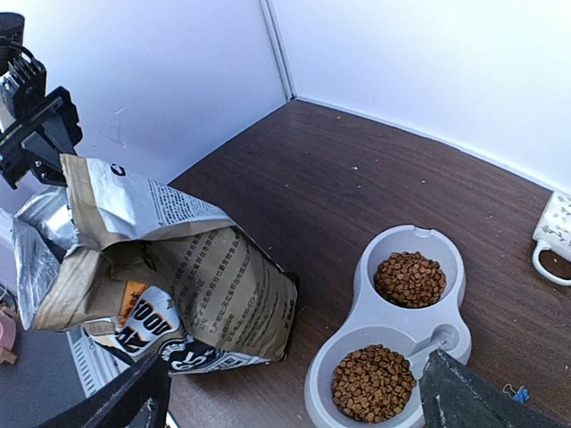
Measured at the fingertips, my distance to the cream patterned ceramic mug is 0.44 meters.
